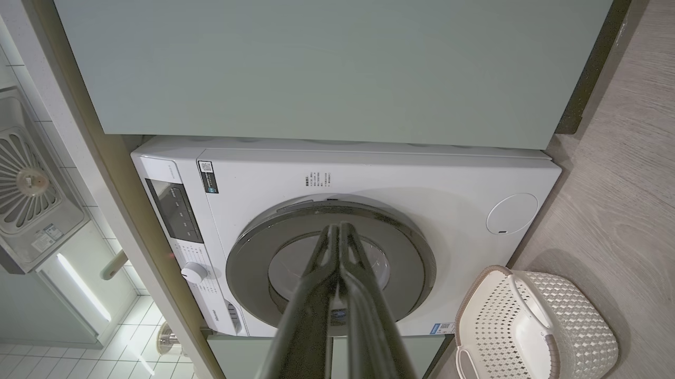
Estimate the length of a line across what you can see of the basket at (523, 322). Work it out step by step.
Real size: about 30.3 cm
Edge pixels: (455, 322), (606, 322)
Size in pixels = 606 - 455 = 151 px
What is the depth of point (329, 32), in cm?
35.5
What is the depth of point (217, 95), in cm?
39.5
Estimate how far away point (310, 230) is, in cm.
52.1
